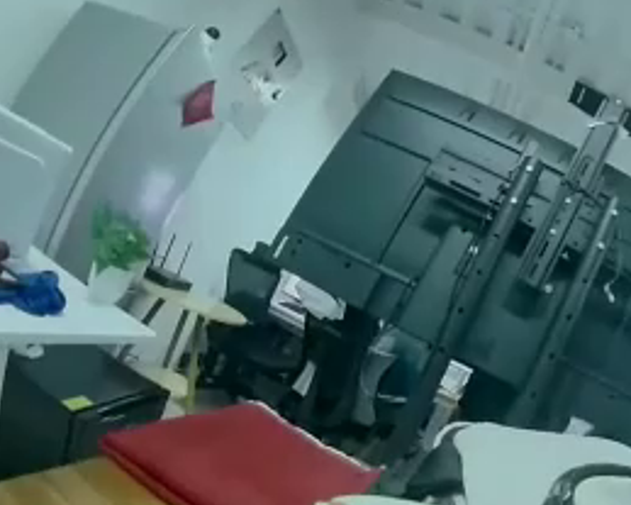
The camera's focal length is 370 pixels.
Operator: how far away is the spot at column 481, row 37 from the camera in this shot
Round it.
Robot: 2.3 metres.
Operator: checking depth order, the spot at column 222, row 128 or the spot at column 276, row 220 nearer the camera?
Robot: The spot at column 222, row 128.
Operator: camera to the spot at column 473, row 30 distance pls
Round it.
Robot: 2.4 metres.
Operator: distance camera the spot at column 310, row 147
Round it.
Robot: 3.1 metres.
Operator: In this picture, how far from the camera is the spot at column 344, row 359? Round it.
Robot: 1.7 metres.
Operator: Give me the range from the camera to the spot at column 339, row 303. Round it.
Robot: 1.8 metres.
